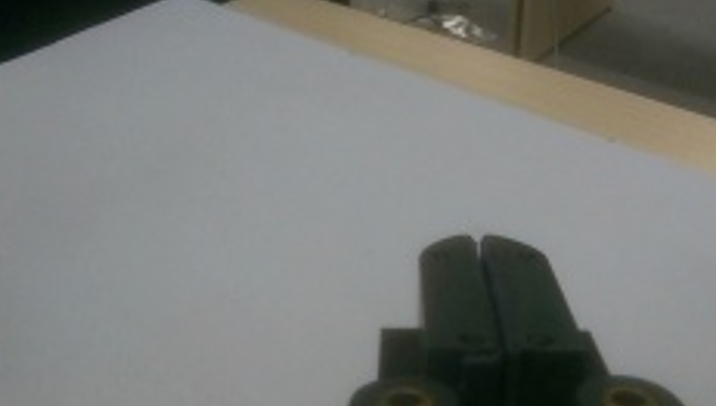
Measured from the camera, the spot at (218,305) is 0.306 m away.
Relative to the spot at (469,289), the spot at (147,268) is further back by 0.236 m.
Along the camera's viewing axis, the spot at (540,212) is 0.338 m out.
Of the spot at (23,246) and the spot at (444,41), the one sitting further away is the spot at (444,41).
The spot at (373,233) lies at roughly 0.336 m from the camera.
